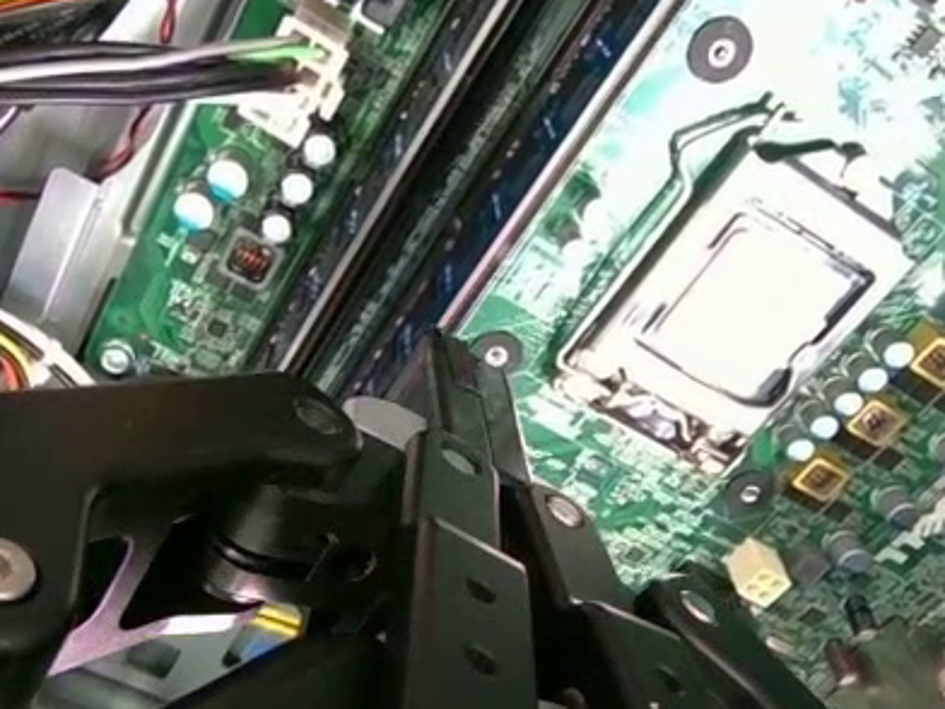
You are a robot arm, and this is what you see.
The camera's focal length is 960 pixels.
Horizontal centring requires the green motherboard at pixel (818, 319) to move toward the left.
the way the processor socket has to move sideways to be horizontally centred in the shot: left.
